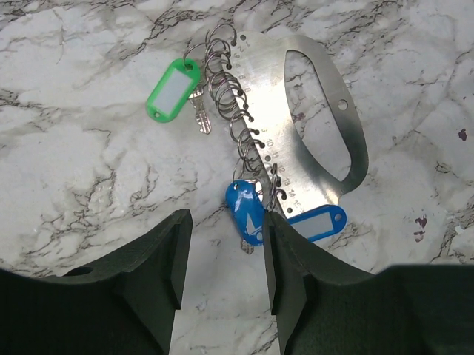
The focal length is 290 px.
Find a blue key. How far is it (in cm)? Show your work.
Pixel: (247, 210)
Edges: (235, 181), (261, 243)
Size in the image = sqrt((261 - 235)^2 + (243 - 181)^2) = 67 px
Real size: about 4.7 cm
Depth = focal length * real size / size in the image = 290 * 4.7 / 67 = 20.3 cm
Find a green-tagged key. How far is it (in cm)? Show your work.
Pixel: (167, 100)
Edges: (154, 119), (192, 61)
Size in the image = sqrt((192 - 154)^2 + (119 - 61)^2) = 69 px
Real size: about 5.0 cm
Depth = focal length * real size / size in the image = 290 * 5.0 / 69 = 21.0 cm
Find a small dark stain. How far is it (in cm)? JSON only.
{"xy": [461, 134], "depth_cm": 23.1}
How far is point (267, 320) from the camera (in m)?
0.206
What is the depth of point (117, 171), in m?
0.196
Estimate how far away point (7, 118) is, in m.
0.188
